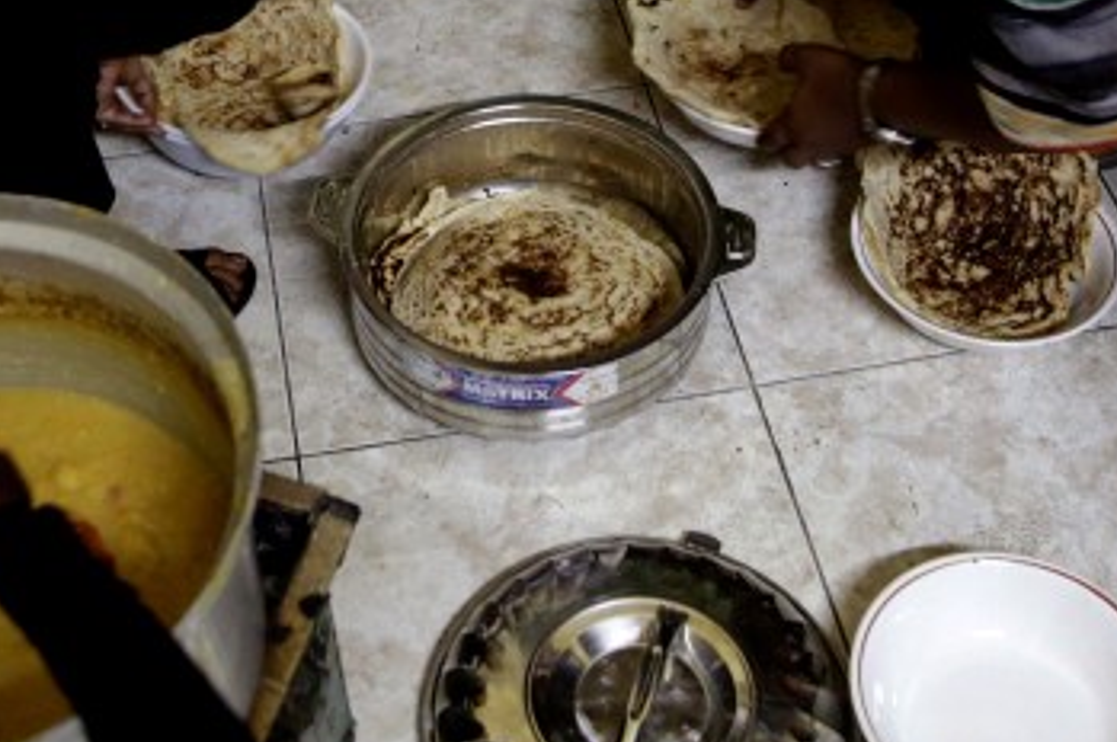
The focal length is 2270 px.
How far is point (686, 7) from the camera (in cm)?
211.0
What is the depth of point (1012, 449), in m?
1.824
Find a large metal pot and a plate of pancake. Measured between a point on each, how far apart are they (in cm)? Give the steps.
Large metal pot: at (510, 167), depth ≈ 199.2 cm
Plate of pancake: at (750, 39), depth ≈ 208.4 cm
Offset in the image plane ≈ 25.2 cm
Depth offset = 208.4 - 199.2 = 9.2 cm
Total distance = √(offset in the image plane² + depth offset²) = √(25.2² + 9.2²) = 26.8 cm
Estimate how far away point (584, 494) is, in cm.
179.9
